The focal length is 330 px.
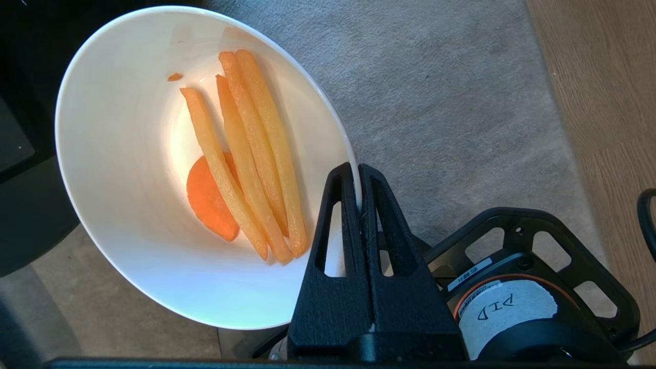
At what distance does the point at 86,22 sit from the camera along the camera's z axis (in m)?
0.343

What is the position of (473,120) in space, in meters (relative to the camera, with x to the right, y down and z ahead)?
(0.310, -0.143, 0.713)

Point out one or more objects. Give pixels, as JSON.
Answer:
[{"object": "scraps", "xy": [245, 158]}, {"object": "dish", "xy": [153, 216]}]

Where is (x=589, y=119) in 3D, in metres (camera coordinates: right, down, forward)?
(0.536, -0.139, 0.675)

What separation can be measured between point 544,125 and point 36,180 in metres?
0.873

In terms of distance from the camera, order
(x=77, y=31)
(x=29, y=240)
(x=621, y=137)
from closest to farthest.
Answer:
(x=77, y=31) → (x=29, y=240) → (x=621, y=137)

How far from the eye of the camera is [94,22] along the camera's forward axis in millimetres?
342

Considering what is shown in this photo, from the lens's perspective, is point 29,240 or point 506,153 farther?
point 506,153

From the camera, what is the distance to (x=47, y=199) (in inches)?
15.85

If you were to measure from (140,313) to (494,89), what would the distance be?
112.1 cm

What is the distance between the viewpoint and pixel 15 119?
375mm

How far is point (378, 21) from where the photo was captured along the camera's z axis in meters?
0.694

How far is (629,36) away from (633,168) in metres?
0.265

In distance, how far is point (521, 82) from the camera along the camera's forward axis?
0.679 metres

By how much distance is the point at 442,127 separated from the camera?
2.380 feet

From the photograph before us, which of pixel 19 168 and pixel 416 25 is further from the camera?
pixel 416 25

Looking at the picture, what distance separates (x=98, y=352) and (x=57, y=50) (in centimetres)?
104.2

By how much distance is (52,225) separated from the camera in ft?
1.355
